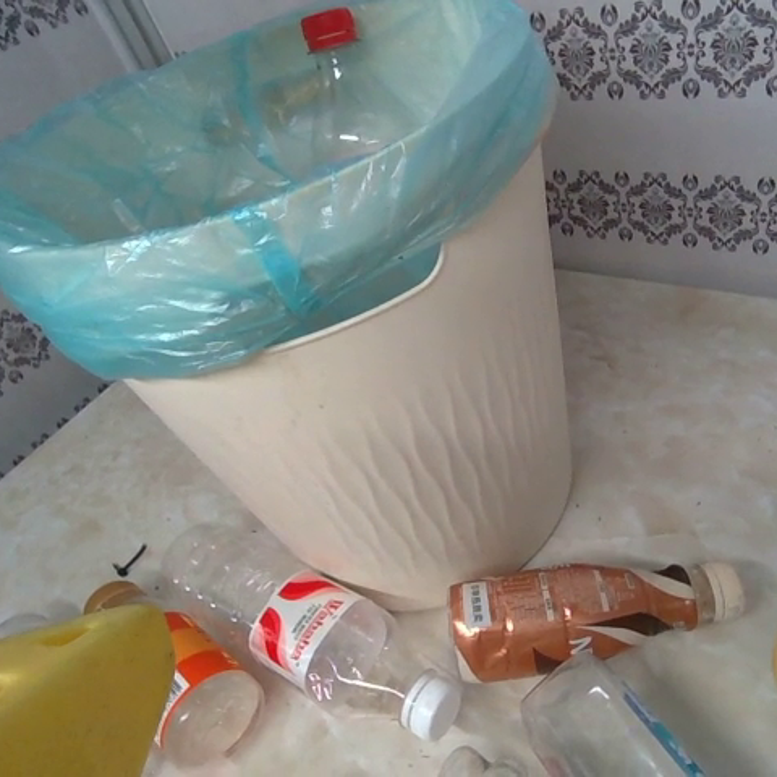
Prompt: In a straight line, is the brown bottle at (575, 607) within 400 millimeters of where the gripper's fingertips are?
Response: Yes.

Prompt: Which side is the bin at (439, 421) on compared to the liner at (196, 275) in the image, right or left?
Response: right

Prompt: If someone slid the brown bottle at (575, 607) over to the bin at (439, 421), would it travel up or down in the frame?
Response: up

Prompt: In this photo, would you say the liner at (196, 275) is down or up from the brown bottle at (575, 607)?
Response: up

